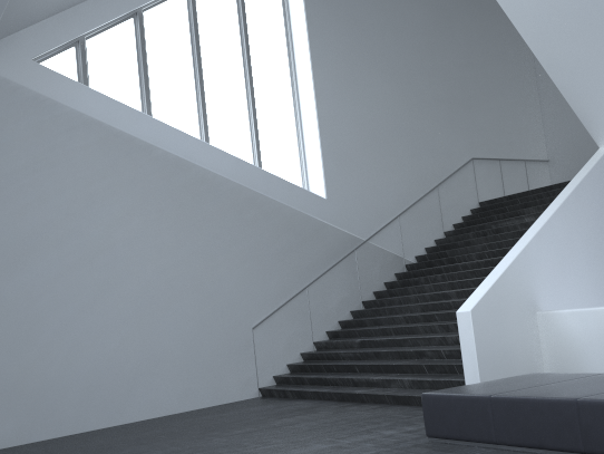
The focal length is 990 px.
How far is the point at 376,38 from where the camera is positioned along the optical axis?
73.4 ft

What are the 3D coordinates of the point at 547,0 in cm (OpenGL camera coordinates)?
(363, 334, -1426)

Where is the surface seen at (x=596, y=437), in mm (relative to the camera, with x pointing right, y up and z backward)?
(2339, -1668, -7850)

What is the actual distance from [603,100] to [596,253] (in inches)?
99.7

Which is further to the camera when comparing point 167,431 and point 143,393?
point 143,393

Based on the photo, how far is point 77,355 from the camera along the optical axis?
645 inches

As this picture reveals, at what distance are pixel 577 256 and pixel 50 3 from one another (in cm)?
957

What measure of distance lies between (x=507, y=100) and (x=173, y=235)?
1141 centimetres

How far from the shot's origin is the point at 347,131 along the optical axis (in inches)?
840

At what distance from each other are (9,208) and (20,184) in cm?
43

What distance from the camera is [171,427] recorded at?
15.3m

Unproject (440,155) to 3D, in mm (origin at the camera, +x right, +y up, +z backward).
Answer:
(3311, 1700, -23394)

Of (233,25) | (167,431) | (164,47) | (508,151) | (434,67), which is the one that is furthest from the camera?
(508,151)

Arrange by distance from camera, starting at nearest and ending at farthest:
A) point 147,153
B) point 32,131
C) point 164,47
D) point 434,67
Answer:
point 32,131
point 147,153
point 164,47
point 434,67

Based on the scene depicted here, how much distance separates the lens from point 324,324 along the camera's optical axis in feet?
66.1

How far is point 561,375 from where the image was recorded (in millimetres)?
10059

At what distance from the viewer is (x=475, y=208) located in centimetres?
2402

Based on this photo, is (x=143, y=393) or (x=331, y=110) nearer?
(x=143, y=393)

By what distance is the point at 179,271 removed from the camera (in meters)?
17.9

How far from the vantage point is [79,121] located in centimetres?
1693

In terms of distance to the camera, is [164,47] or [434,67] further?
[434,67]

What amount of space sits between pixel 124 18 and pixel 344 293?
279 inches

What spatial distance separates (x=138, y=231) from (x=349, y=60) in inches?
270
